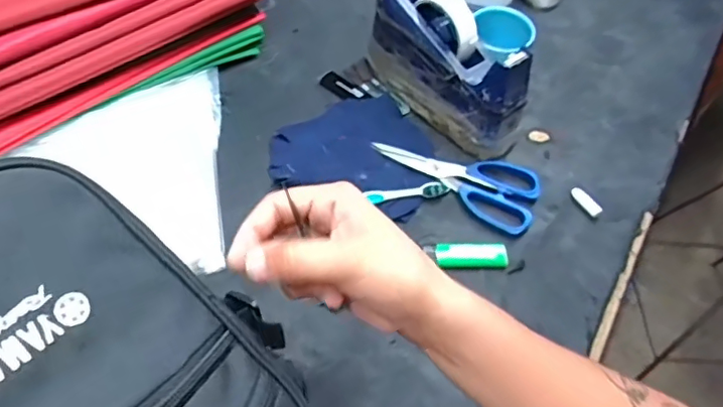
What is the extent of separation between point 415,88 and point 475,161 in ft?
0.347

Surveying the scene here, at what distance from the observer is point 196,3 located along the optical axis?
24.31 inches

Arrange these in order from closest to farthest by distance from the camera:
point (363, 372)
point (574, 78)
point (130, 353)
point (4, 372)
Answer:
point (4, 372) < point (130, 353) < point (363, 372) < point (574, 78)

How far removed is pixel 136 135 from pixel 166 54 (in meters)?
0.099

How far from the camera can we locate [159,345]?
0.263 m

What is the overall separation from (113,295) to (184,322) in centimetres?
3.5

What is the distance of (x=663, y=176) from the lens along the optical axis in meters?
0.631

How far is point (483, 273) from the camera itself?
0.539 metres

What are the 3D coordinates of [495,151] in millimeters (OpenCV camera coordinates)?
(142, -55, 606)

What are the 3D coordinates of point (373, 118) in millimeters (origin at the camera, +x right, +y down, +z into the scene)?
(13, -96, 645)

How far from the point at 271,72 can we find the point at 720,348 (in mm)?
1322

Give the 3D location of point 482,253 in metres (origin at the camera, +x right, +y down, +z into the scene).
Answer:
(0.113, 0.046, 0.540)

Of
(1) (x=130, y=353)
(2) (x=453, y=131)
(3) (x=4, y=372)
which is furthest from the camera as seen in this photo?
(2) (x=453, y=131)

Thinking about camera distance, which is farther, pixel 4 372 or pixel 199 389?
pixel 199 389

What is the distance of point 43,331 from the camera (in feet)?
0.791

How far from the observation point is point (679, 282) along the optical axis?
5.002 ft

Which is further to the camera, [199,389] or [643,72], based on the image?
[643,72]

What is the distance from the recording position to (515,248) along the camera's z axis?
56.4 cm

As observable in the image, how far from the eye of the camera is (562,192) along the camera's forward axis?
61.1cm

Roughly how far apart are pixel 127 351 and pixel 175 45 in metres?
0.459

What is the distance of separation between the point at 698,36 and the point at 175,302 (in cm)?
83.1

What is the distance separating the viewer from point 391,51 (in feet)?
2.112

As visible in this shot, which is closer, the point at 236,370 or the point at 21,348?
the point at 21,348
